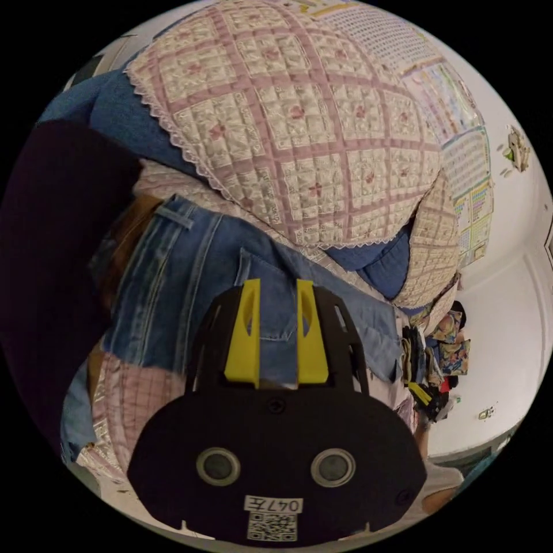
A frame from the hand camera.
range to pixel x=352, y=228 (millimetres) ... 546
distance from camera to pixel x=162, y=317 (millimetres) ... 249
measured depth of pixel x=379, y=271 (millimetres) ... 877
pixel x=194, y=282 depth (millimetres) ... 306
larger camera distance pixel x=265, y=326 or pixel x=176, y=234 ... pixel x=265, y=326
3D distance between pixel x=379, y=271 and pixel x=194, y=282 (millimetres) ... 976
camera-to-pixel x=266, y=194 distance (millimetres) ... 431
